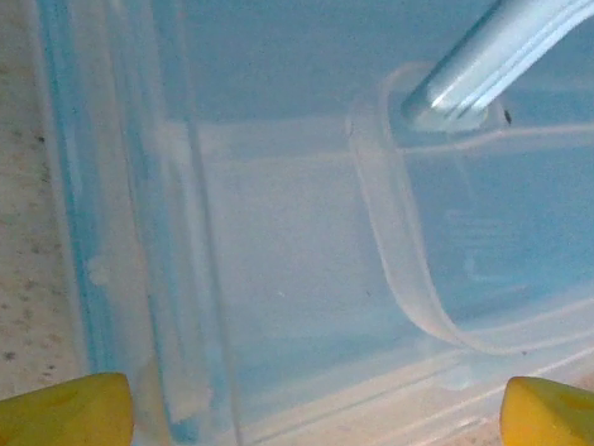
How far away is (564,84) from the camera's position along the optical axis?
1.067 ft

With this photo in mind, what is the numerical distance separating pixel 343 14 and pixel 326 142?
65 mm

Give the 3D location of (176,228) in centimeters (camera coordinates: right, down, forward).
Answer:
(-4.9, 0.2, 20.0)

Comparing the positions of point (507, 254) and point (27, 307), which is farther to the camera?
point (507, 254)

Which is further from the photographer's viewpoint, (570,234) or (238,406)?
(570,234)

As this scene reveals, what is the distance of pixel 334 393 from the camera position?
9.19 inches

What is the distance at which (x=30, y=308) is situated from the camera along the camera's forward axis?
17.8 centimetres

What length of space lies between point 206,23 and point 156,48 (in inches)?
1.00

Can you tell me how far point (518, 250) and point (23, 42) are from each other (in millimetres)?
277

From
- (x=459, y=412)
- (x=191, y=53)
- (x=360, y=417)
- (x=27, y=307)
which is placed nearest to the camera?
(x=27, y=307)

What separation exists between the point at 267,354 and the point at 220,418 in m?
0.03

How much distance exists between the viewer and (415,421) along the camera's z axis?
0.839 ft

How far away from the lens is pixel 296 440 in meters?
0.22

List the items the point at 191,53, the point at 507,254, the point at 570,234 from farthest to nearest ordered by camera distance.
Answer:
the point at 570,234, the point at 507,254, the point at 191,53

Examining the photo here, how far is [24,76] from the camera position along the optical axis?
179mm

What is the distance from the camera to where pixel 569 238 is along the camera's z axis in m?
0.32

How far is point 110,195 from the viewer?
0.623 ft

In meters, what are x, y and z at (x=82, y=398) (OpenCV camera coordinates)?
(-0.034, 0.028, 0.079)

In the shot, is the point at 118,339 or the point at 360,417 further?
the point at 360,417

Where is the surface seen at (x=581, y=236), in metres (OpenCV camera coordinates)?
(0.196, 0.010, 0.330)

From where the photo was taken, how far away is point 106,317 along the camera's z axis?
0.617 feet

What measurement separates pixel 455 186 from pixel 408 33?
8.7 cm

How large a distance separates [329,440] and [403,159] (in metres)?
0.14
